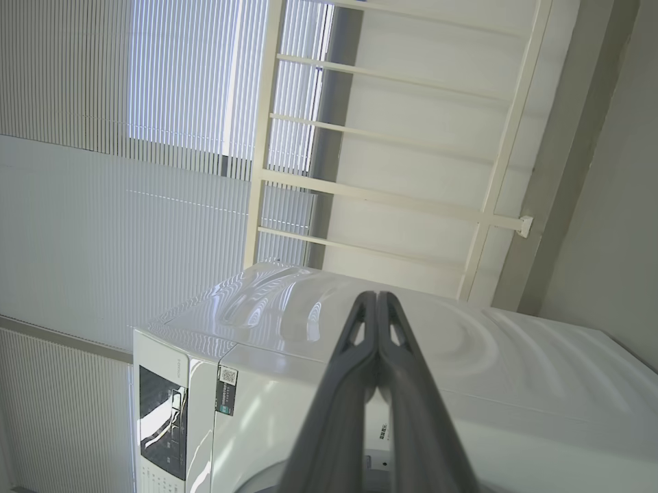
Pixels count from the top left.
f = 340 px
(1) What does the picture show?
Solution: A tilted view of a white washing machine beside a cream railing and ribbed panels, with a dark gripper in front.
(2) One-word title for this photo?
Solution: Laundry
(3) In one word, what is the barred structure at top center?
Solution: Railing
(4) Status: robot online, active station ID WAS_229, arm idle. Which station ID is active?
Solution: WAS_229
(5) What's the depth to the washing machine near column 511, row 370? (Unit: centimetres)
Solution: 41.6 cm
